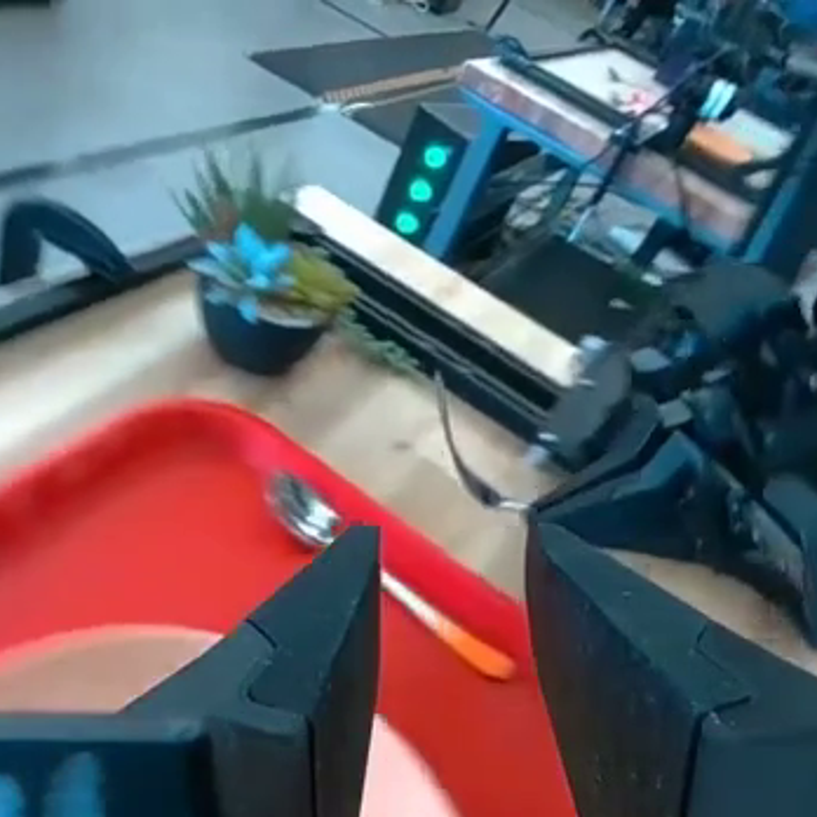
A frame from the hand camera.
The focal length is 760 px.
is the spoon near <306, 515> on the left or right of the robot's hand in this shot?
left
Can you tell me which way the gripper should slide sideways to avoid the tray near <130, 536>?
right
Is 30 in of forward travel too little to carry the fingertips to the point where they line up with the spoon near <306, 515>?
No
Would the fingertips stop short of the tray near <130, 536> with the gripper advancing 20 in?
No
